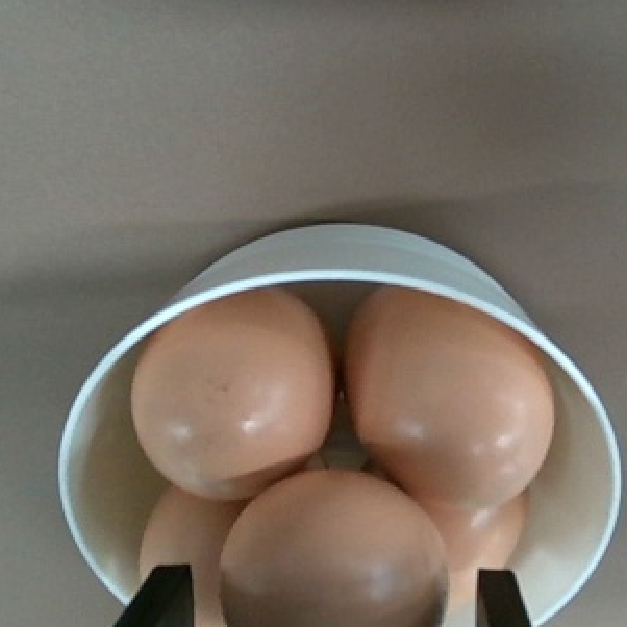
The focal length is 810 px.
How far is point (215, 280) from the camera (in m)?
0.160
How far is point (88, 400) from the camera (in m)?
0.163
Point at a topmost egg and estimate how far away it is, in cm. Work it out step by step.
Location: (334, 575)
Edges: (219, 579), (448, 579)
Size in the image = 448 - 219 = 229 px
Actual size ≈ 4.3 cm
Distance = focal length × actual size / size in the image = 810 × 4.3 / 229 = 15.2 cm
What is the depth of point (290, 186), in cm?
18.7
